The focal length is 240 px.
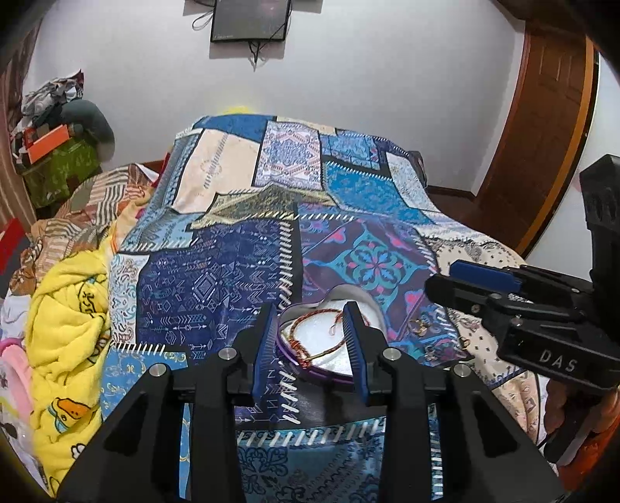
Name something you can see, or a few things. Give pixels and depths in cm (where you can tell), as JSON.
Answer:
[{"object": "patterned bedspread", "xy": [217, 286], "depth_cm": 23.3}, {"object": "heart-shaped purple tin", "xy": [362, 306]}, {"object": "yellow blanket", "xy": [66, 329]}, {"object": "wooden door", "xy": [543, 128]}]

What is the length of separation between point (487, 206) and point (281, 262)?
2217 millimetres

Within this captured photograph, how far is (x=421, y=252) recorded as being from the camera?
31.9 cm

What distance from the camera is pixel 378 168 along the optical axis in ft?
2.236

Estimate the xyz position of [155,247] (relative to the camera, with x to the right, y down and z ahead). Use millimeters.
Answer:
(-225, -2, 293)

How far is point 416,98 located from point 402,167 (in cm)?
100.5

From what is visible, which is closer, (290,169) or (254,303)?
(254,303)

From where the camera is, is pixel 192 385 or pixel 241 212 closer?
pixel 192 385

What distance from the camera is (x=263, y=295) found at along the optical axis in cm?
23.2

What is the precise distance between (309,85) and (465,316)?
137.6 centimetres

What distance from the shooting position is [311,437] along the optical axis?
5.63 inches

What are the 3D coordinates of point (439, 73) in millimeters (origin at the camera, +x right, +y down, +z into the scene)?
(884, -1210, 1115)

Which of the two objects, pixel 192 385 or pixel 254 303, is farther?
pixel 254 303

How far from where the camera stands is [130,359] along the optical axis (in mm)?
205

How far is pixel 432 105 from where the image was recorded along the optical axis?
1292mm

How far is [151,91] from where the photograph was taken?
0.918 metres

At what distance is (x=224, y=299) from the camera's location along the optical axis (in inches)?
8.82

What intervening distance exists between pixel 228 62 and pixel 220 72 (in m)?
0.076
